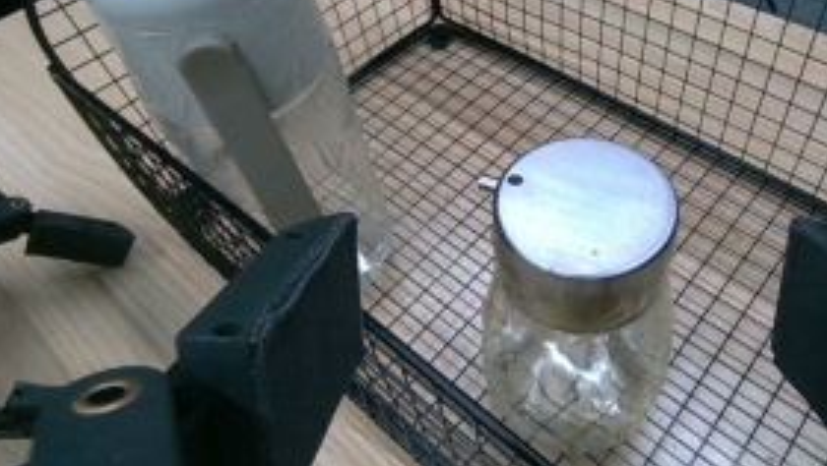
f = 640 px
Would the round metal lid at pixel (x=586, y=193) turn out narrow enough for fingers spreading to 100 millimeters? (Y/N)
Y.
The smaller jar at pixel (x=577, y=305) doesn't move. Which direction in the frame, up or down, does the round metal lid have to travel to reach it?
Down.
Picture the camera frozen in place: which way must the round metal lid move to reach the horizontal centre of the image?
Left.
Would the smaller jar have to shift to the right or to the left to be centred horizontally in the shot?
Left.
